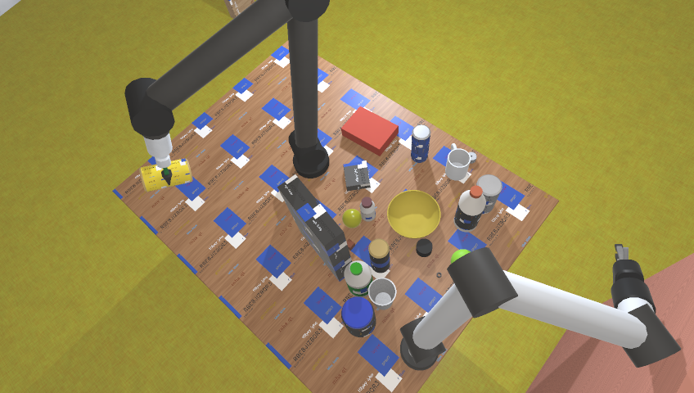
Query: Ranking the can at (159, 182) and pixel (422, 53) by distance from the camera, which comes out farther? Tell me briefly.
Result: It would be pixel (422, 53).
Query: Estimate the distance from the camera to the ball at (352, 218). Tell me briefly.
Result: Estimated at 1.22 m.
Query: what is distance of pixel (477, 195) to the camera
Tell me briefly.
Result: Close to 1.07 m.
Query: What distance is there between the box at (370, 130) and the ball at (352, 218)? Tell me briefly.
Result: Estimated: 0.31 m.
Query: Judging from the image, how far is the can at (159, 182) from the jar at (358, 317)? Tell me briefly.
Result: About 0.62 m apart.
